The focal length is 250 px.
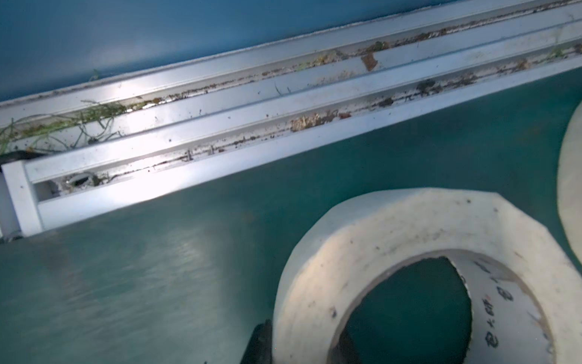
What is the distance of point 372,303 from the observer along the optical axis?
0.112 m

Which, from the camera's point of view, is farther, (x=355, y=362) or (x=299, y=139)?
(x=299, y=139)

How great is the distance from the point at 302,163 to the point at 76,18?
109 mm

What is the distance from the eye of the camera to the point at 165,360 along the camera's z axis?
11.1cm

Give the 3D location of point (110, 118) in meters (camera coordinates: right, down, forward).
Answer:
(-0.085, -0.028, 0.125)

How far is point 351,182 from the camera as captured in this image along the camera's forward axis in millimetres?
115

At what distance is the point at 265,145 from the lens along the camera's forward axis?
0.120 metres

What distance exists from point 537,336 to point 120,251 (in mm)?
165

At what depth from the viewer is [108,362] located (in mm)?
112

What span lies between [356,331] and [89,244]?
0.394 feet

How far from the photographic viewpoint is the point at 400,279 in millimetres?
112

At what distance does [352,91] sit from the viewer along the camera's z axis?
0.125 m

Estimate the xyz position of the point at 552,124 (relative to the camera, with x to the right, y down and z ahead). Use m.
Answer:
(0.134, -0.028, 0.117)

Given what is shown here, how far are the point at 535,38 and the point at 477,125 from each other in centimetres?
7.0

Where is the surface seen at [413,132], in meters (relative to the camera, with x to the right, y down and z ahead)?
(0.060, -0.022, 0.118)

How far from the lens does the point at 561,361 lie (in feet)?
0.263

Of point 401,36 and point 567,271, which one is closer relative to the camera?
point 567,271

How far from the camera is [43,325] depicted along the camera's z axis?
112mm

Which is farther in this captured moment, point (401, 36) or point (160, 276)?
point (401, 36)

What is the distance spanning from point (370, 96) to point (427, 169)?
1.75 inches

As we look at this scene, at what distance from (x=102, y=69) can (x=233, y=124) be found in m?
0.065
